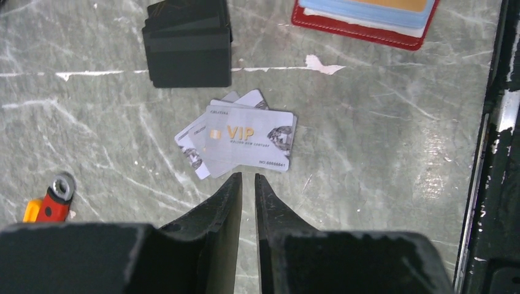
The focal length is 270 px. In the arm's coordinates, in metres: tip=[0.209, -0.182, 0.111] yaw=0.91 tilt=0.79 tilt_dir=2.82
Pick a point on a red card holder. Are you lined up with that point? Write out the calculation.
Red card holder: pixel (379, 36)
Spot straight below the gripper: (287, 151)
Error right in the image ≈ 0.071 m
Error up in the image ≈ 0.096 m
Image right, in the arm's axes = (cos(yaw), sin(yaw)) = (cos(0.91), sin(0.91)) = (0.614, 0.790)
Image up, in the arm's axes = (-sin(yaw), cos(yaw)) = (-0.790, 0.614)
Move = error right × image right + error up × image up = 0.071 × (0.614, 0.790) + 0.096 × (-0.790, 0.614) = (-0.032, 0.115) m
Target = tip + move = (0.209, -0.182) + (-0.032, 0.115) = (0.177, -0.067) m
Length of the move = √((-0.032)² + 0.115²) = 0.119 m
Lined up (within 0.02 m)? 0.119 ≥ 0.02, so no
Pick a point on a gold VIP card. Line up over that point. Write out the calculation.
Gold VIP card: pixel (249, 134)
Spot straight below the gripper: (287, 151)
Error right in the image ≈ -0.037 m
Error up in the image ≈ 0.015 m
Image right, in the arm's axes = (cos(yaw), sin(yaw)) = (cos(0.91), sin(0.91)) = (0.614, 0.790)
Image up, in the arm's axes = (-sin(yaw), cos(yaw)) = (-0.790, 0.614)
Move = error right × image right + error up × image up = -0.037 × (0.614, 0.790) + 0.015 × (-0.790, 0.614) = (-0.035, -0.020) m
Target = tip + move = (0.209, -0.182) + (-0.035, -0.020) = (0.174, -0.202) m
Length of the move = √((-0.035)² + (-0.020)²) = 0.040 m
Lined up to begin with (within 0.02 m)? 0.040 ≥ 0.02, so no
